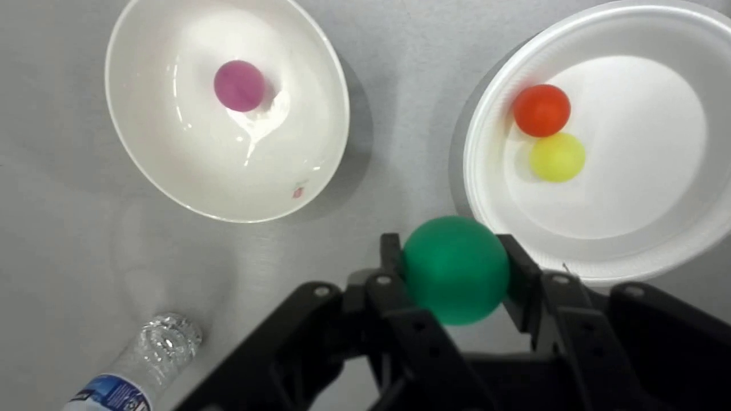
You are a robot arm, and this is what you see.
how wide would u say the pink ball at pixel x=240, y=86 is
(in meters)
0.039
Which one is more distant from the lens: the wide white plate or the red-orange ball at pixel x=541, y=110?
wide white plate
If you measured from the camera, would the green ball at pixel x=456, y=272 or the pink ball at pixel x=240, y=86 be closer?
green ball
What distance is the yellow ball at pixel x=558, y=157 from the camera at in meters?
0.322
